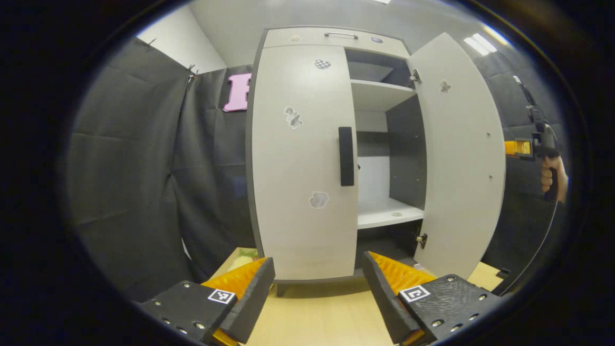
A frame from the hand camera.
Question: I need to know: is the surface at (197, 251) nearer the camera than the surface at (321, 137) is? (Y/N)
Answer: N

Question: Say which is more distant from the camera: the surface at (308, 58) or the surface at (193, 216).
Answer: the surface at (193, 216)

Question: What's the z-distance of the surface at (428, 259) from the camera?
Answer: 38.4 centimetres

